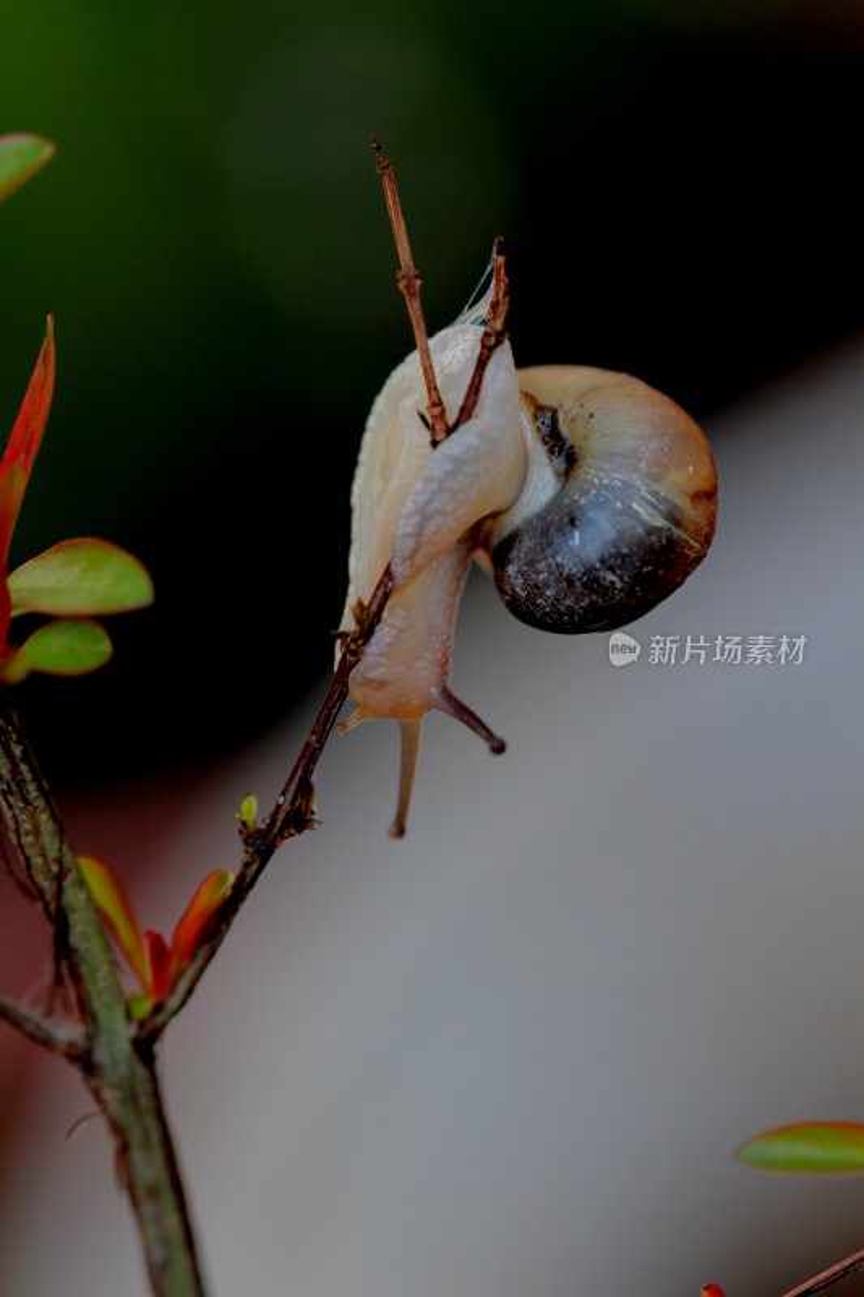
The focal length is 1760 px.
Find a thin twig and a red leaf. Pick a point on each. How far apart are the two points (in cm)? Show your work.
Thin twig: at (352, 652), depth ≈ 10.3 cm
Red leaf: at (117, 913), depth ≈ 10.0 cm
Offset across the image ≈ 2.0 cm
Depth offset = 10.3 - 10.0 = 0.3 cm
Total distance = √(offset across the image² + depth offset²) = √(2.0² + 0.3²) = 2.0 cm
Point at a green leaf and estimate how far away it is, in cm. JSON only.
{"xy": [80, 581], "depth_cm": 9.8}
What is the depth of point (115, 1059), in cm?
9.2
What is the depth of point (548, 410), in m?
0.143
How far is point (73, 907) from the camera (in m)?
0.096
